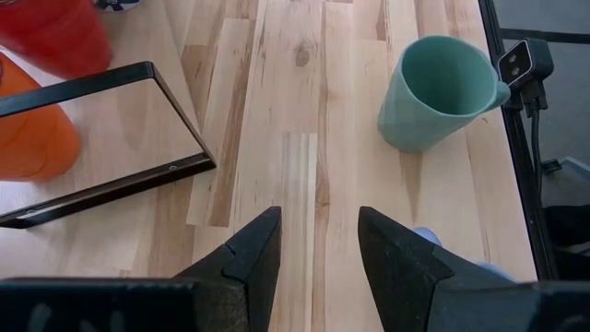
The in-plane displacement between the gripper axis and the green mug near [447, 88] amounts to 15.0 centimetres right and 2.8 centimetres up.
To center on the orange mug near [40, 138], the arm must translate left.
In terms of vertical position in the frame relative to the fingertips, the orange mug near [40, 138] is further up.
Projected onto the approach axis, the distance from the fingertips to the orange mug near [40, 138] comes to 13.0 centimetres.
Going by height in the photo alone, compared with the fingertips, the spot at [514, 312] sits lower.
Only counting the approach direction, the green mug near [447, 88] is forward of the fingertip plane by 23.1 centimetres.
